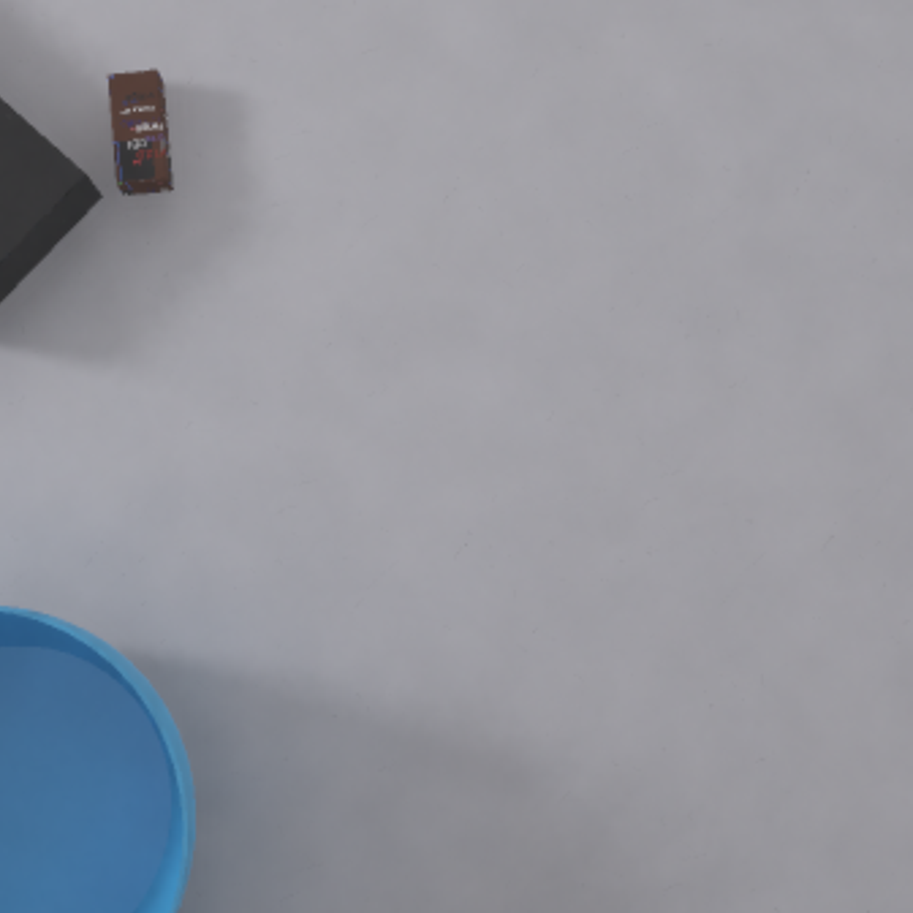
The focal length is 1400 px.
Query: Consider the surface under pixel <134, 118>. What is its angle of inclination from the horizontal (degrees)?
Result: About 0°.
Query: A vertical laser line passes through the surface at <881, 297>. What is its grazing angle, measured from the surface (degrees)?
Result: About 90°.
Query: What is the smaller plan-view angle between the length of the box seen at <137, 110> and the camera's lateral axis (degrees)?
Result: About 83°.
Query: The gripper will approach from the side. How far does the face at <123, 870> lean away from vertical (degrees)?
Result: About 90°.
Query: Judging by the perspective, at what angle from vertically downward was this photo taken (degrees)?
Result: About 6°.
